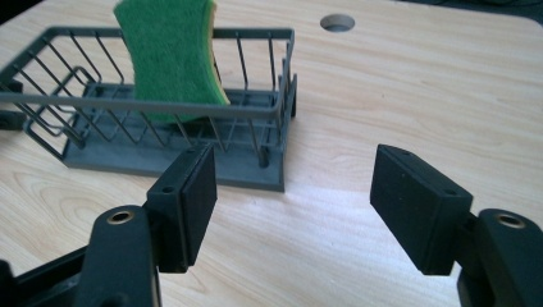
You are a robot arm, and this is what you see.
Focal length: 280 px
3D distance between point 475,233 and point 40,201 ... 0.339 m
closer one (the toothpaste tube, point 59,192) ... Not visible
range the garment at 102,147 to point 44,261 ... Not found
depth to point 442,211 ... 0.069 m
